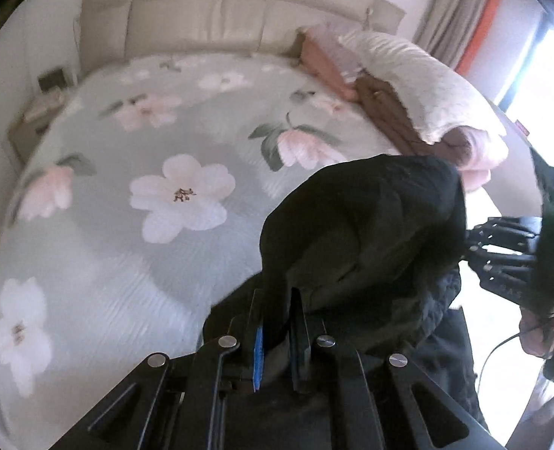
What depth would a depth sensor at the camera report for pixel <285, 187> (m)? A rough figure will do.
0.43 m

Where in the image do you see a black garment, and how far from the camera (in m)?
<363, 234>, 0.12 m

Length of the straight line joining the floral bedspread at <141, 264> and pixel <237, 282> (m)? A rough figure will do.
0.14 m

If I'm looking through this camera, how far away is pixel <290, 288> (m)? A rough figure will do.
0.11 m

